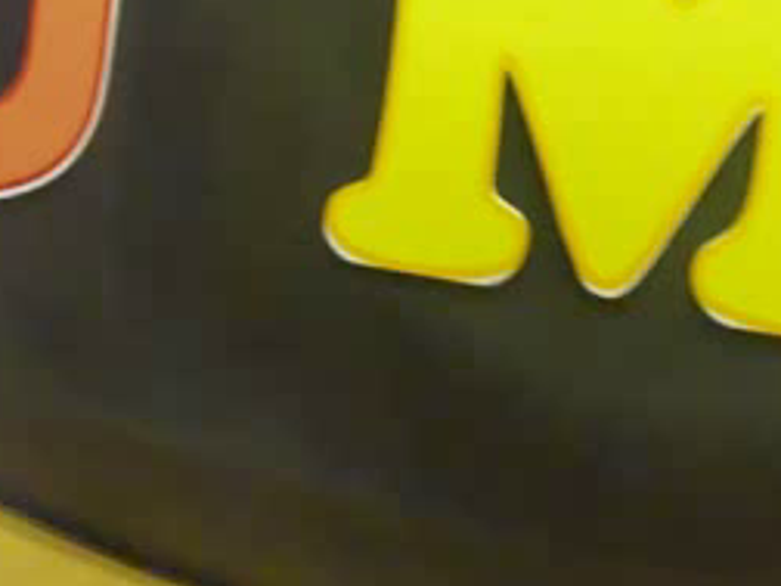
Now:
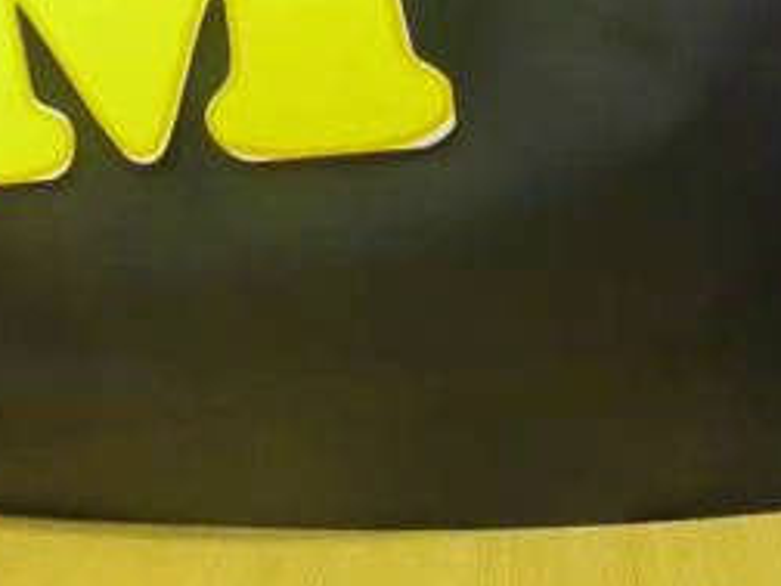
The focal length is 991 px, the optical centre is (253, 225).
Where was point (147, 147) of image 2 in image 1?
[613, 279]
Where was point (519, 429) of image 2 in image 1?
out of view
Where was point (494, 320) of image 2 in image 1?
out of view
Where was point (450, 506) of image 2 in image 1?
out of view
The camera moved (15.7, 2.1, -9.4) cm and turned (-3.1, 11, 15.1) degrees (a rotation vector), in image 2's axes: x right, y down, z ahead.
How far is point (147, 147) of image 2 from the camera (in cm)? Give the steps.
Match in image 1: (613, 279)
Lens distortion: too large to triangulate
Depth: about 61.6 cm
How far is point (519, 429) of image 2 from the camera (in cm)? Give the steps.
Match in image 1: out of view, so can't triangulate
Depth: about 65.0 cm
